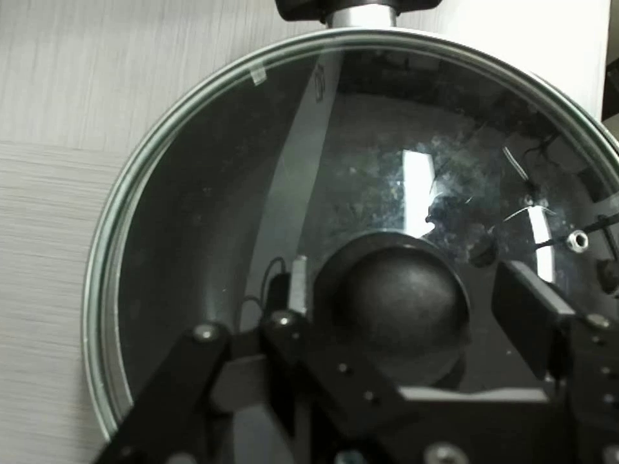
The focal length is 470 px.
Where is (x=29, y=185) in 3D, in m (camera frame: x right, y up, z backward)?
(-0.193, 0.032, -0.331)

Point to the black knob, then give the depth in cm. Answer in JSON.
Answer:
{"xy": [398, 303], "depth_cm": 17.1}

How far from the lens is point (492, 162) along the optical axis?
22.6 centimetres

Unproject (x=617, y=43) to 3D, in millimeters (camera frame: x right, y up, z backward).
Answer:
(725, 445, -1106)

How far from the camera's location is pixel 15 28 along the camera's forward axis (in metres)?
0.342

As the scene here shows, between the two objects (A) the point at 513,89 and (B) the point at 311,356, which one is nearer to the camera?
(B) the point at 311,356

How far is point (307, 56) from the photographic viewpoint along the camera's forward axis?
21.5 cm

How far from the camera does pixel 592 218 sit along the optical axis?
0.215 m

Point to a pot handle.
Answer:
(362,14)

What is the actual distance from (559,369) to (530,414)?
4.4 cm

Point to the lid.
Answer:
(213, 194)

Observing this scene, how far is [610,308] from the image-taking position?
0.696 ft

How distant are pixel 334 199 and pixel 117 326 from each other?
0.114 meters

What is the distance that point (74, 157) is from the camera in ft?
1.082

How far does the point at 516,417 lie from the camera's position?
9.1cm

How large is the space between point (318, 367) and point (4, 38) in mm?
368

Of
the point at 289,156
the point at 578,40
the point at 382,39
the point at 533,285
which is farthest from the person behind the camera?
the point at 578,40

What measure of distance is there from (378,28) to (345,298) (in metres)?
0.123

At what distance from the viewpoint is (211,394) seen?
10.1 cm

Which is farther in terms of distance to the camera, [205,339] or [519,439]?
[205,339]
